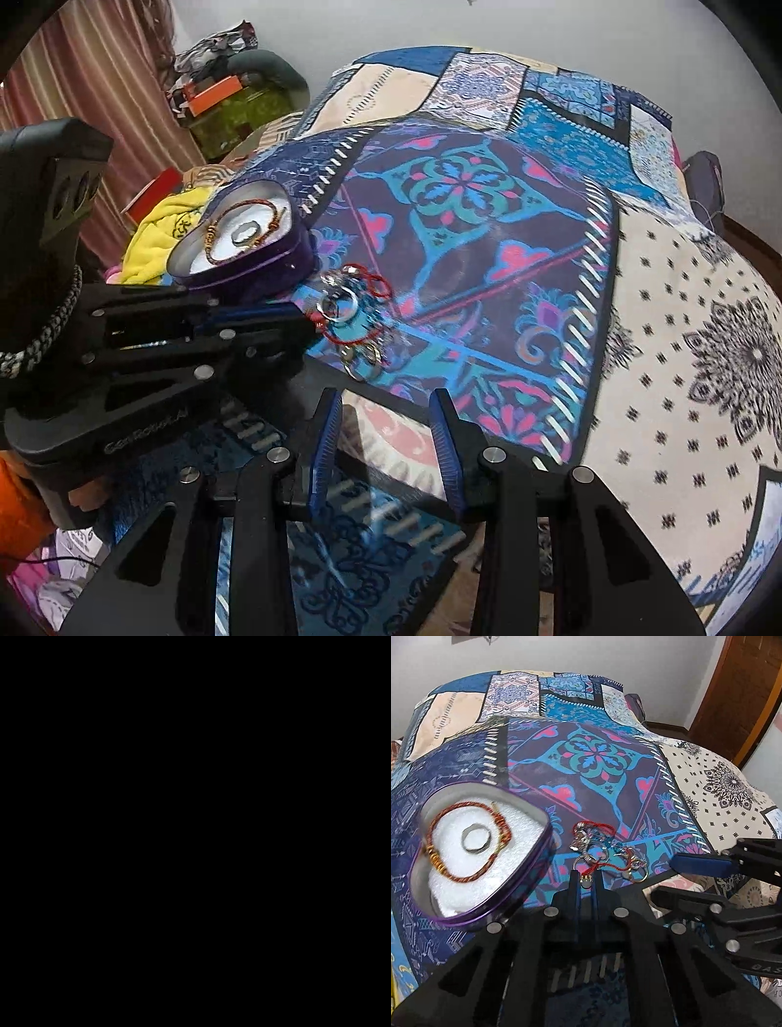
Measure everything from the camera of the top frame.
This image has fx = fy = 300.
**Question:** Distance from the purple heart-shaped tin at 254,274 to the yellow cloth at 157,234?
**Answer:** Approximately 44.0 cm.

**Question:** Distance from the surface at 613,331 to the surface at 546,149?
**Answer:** Approximately 34.5 cm.

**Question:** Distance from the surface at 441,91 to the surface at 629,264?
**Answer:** Approximately 51.2 cm.

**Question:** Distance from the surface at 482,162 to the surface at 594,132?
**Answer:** Approximately 41.6 cm.

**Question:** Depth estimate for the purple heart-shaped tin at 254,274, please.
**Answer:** Approximately 15.7 cm.

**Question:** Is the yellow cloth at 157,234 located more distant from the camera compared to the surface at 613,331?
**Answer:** Yes.

